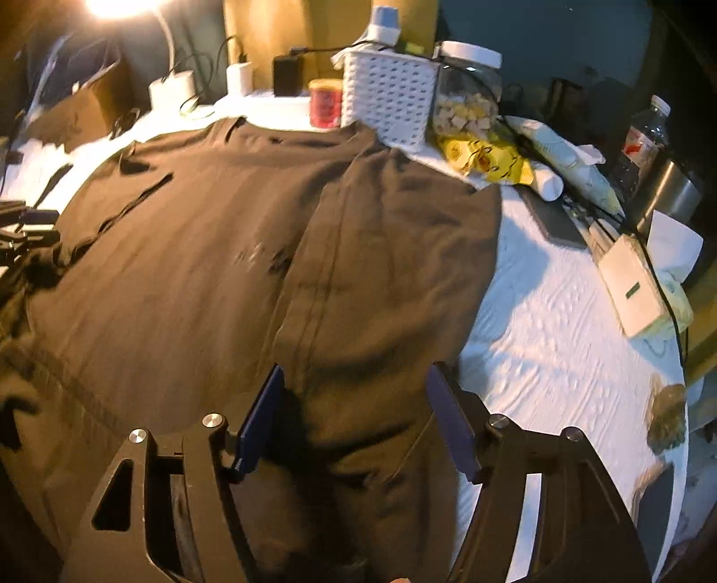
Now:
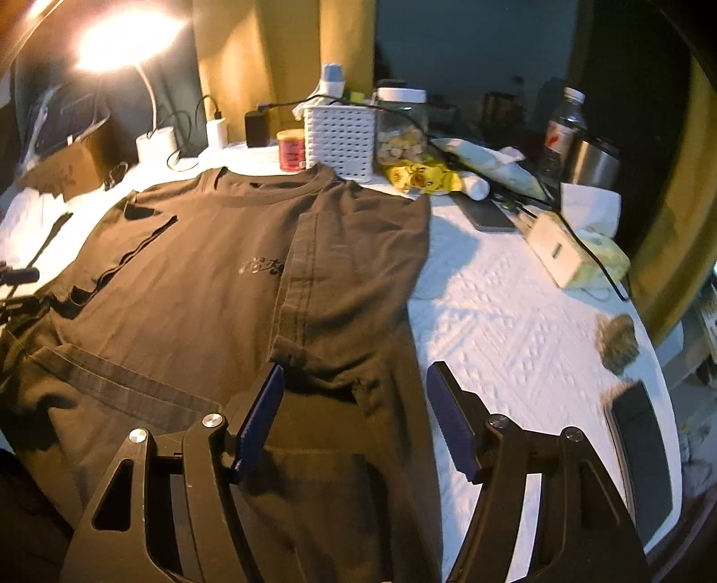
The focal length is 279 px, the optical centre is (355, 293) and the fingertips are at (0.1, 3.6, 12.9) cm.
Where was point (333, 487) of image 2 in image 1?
out of view
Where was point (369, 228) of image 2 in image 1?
[415, 218]
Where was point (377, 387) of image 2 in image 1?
[400, 485]
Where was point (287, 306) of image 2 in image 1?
[288, 328]
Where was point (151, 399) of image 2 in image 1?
[106, 431]
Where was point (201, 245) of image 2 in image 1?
[193, 217]
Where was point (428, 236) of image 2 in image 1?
[496, 245]
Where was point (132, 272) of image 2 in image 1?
[109, 245]
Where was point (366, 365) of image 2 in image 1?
[391, 443]
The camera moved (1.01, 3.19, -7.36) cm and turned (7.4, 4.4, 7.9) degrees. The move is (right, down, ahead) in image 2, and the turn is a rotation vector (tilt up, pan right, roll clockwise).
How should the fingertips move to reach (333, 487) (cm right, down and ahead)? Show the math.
Same point in image 1: out of view, so can't triangulate
Estimated depth: about 11.8 cm
Right of the camera: about -1.1 cm
Down from the camera: about 10.1 cm
From the fingertips = (right, down, depth) - fingertips = (-1.1, 10.1, 11.8) - (0.1, 3.6, 12.9) = (-1.2, 6.5, -1.1) cm
Between the fingers? no
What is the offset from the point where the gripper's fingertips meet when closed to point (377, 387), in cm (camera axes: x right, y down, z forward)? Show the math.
Same point in image 1: (400, 485)
Lens distortion: too large to triangulate
Estimated depth: about 16.0 cm
Right of the camera: about 1.4 cm
Down from the camera: about 5.7 cm
From the fingertips = (right, down, depth) - fingertips = (1.4, 5.7, 16.0) - (0.1, 3.6, 12.9) = (1.3, 2.1, 3.1) cm
Between the fingers? no
